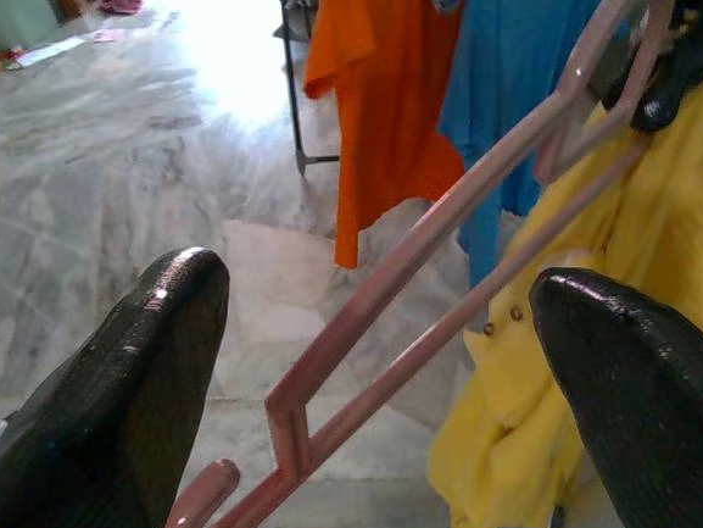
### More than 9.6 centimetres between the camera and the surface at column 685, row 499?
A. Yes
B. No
B. No

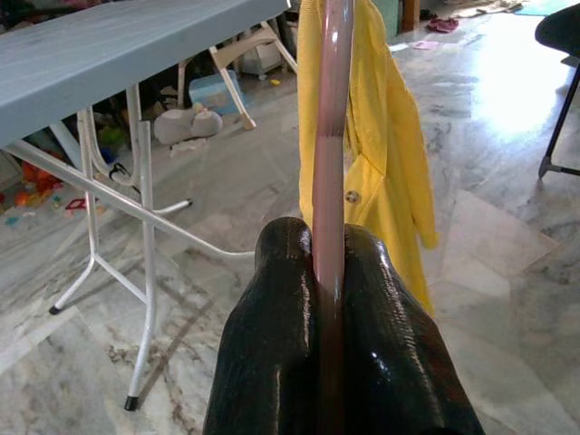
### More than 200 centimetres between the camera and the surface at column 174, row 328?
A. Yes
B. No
B. No

